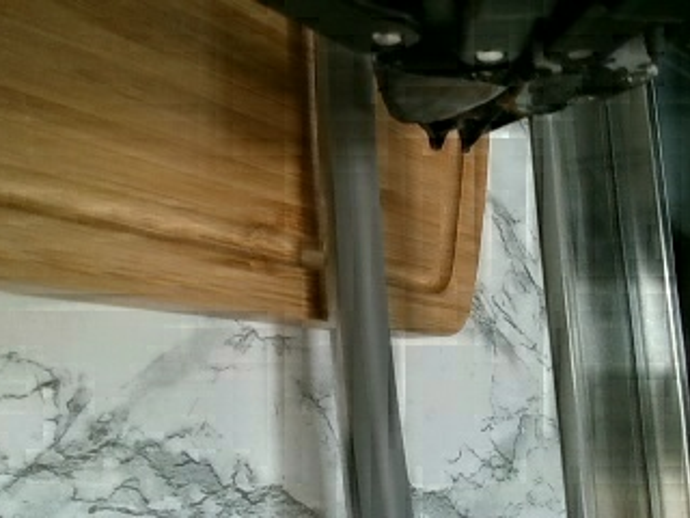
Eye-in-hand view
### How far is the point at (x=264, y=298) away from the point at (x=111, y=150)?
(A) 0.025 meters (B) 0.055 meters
B

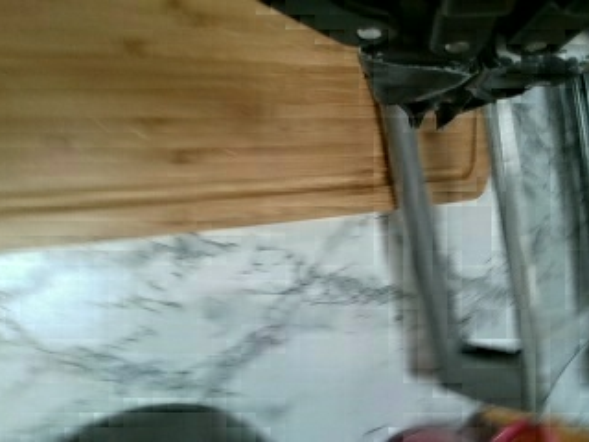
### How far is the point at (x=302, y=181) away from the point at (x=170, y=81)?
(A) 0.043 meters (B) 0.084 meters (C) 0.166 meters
B

